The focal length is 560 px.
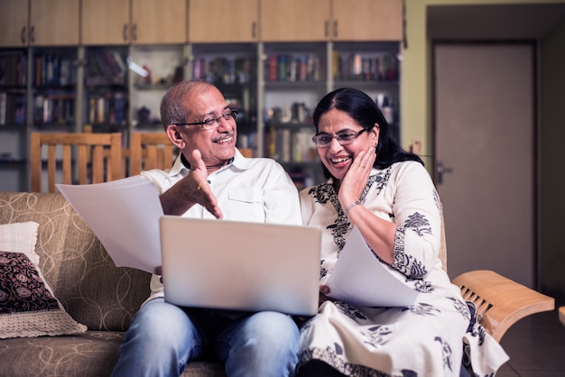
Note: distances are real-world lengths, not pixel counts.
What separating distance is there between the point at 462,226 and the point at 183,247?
4.20 m

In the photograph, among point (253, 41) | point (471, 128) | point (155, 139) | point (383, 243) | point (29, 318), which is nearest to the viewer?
point (383, 243)

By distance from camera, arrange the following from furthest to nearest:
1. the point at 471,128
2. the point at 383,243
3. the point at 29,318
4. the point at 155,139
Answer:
the point at 471,128
the point at 155,139
the point at 29,318
the point at 383,243

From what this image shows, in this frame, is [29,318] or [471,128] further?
[471,128]

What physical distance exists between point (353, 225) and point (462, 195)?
380 cm

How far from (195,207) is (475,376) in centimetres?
82

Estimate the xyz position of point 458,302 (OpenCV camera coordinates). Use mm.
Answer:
(417, 270, 1325)

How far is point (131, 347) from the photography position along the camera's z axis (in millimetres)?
1165

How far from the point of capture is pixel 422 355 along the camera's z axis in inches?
44.4

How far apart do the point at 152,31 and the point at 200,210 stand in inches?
116

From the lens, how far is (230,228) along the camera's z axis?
1057 millimetres

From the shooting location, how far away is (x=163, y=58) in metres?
4.25

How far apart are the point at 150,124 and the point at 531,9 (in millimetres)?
3020

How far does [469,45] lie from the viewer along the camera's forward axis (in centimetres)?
487

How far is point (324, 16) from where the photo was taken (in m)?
4.04

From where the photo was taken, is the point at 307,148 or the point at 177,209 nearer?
the point at 177,209

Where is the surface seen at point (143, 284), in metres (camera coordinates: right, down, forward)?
(-0.42, 0.29, 1.72)

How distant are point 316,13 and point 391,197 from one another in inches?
113

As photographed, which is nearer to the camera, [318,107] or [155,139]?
[318,107]

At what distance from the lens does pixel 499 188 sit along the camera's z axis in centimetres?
489

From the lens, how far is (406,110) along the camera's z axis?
13.9ft

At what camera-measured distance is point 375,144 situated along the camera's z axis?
1.59 meters

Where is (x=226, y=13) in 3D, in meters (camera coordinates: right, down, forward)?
(-0.41, -1.28, 4.10)
